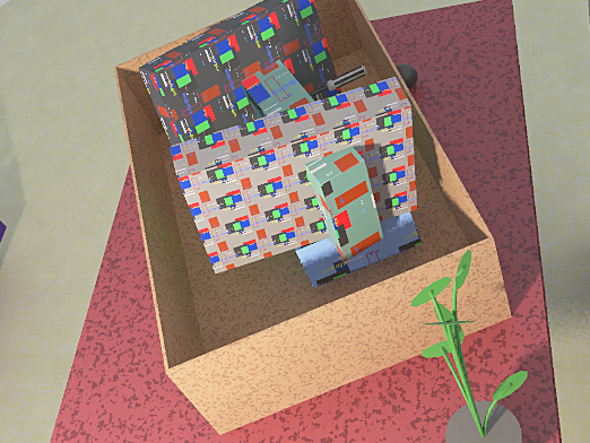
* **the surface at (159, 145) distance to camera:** 1.5 m.
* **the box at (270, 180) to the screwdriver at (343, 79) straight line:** 0.3 m.
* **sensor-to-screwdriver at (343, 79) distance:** 1.2 m.
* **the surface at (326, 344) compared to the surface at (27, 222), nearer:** The surface at (326, 344).
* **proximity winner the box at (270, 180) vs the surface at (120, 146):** The box at (270, 180).
